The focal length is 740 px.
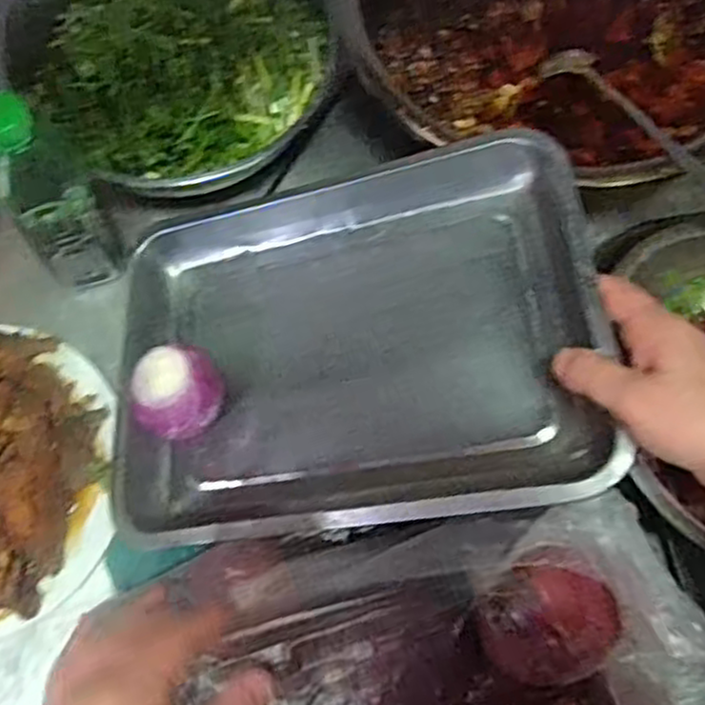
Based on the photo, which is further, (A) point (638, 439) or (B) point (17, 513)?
(B) point (17, 513)

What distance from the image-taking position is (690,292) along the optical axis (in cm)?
60.5

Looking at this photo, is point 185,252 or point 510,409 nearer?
point 510,409

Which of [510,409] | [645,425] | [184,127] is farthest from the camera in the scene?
[184,127]

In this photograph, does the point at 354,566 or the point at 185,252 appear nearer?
the point at 354,566

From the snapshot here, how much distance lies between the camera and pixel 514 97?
1.968 feet

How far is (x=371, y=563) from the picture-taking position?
440 millimetres

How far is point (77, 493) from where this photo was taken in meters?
0.541

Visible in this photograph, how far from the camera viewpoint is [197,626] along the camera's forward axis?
405mm

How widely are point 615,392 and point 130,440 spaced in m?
0.328

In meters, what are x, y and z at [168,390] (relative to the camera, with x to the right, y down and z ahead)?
(-0.125, 0.025, 0.499)

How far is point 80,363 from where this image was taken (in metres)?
0.565

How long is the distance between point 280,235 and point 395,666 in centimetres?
33.4

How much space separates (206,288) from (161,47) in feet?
0.669

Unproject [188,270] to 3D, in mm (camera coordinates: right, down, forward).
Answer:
(-136, -68, 604)

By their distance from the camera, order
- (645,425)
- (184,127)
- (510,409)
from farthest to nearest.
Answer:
(184,127), (510,409), (645,425)

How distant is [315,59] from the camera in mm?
614

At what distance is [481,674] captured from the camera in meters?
0.458

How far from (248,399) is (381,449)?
110 mm

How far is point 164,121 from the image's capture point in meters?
0.579

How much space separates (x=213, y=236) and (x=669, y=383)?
0.358m

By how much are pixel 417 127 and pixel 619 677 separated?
1.222 feet

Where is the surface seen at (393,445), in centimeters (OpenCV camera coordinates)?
(2.8, 6.4, 53.1)
